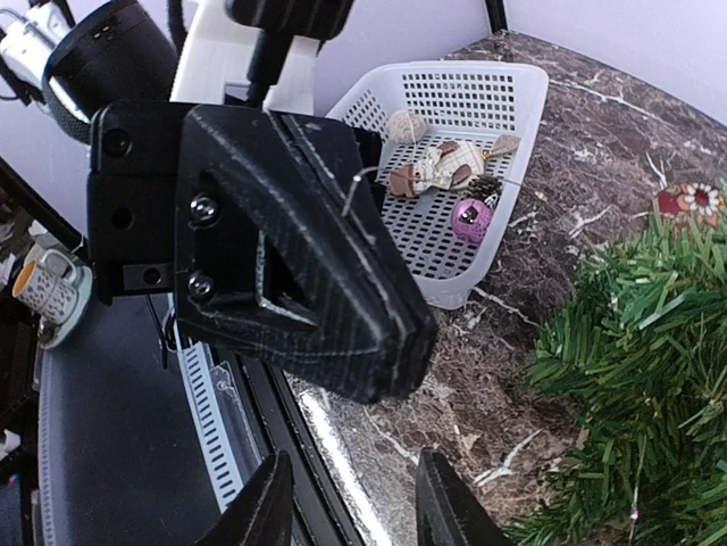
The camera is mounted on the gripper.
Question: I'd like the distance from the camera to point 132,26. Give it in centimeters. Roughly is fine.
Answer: 13 cm

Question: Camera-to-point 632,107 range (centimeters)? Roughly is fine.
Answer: 45 cm

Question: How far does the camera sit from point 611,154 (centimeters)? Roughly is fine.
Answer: 42 cm

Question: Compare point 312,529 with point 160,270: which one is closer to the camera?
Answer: Point 160,270

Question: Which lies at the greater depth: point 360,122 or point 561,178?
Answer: Point 360,122

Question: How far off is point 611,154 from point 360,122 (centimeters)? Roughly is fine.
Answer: 35 cm

